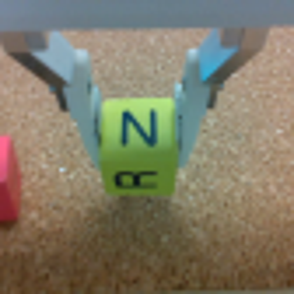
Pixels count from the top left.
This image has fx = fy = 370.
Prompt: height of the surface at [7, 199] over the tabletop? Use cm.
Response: 2.2

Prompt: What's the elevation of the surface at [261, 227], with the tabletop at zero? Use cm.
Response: 0.0

